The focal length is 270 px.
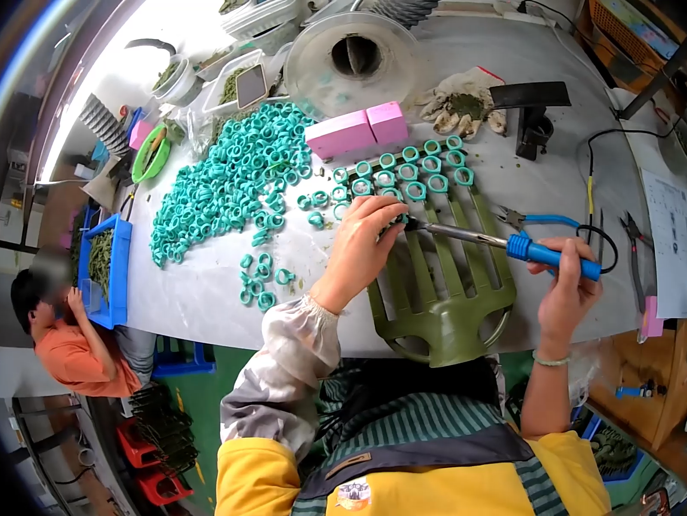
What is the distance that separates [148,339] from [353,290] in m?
1.06

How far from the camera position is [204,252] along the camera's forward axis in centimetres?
54.7

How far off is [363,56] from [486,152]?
1.210 feet

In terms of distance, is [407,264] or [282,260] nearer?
[407,264]

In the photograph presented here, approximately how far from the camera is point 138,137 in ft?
2.33

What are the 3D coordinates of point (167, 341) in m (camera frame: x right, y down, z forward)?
(-1.206, 0.539, 1.429)

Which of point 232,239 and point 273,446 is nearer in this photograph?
point 273,446

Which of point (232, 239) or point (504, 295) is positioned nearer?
point (504, 295)

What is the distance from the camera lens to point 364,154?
448mm

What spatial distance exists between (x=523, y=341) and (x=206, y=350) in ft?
5.27

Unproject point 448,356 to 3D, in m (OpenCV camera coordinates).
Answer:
(0.127, 0.119, 0.288)

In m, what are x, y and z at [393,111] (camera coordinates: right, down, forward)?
(0.074, -0.230, 0.364)

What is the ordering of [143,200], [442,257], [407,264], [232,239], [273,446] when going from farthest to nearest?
1. [143,200]
2. [232,239]
3. [407,264]
4. [442,257]
5. [273,446]

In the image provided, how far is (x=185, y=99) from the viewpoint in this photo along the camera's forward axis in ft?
2.21

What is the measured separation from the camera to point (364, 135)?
412mm

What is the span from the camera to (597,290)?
17.4 centimetres

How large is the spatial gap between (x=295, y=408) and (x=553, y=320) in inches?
13.36

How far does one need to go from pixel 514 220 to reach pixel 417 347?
0.24 meters

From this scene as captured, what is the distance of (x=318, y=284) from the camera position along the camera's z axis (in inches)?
12.43

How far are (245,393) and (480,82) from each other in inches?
25.17

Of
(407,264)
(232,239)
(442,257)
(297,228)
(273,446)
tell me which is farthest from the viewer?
(232,239)

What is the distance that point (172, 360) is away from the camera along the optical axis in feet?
4.73

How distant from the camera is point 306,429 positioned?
29.0 centimetres
